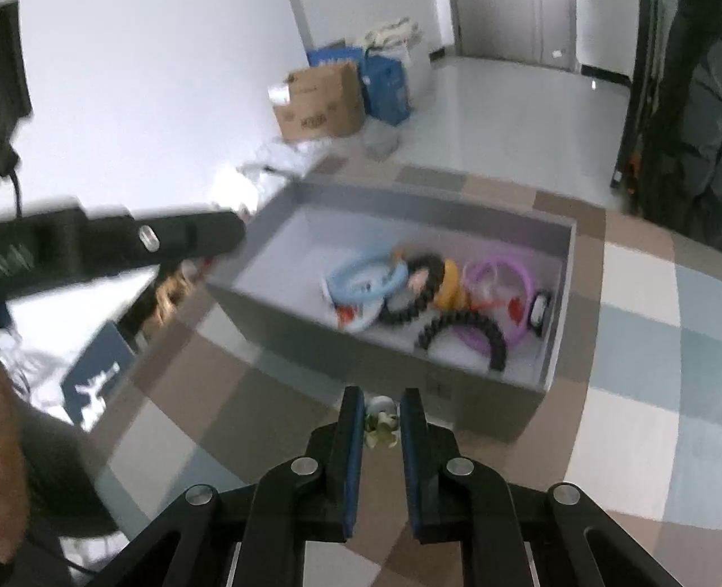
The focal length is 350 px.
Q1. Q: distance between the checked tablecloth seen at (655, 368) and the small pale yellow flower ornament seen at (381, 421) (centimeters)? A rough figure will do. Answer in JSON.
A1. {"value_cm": 17}

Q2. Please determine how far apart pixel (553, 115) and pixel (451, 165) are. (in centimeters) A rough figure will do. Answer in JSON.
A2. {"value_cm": 69}

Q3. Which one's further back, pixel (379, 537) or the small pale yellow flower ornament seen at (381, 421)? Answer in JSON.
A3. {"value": "pixel (379, 537)"}

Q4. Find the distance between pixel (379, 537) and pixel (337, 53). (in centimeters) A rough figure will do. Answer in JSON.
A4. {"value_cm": 137}

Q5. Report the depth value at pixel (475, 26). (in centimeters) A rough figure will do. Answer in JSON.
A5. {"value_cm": 176}

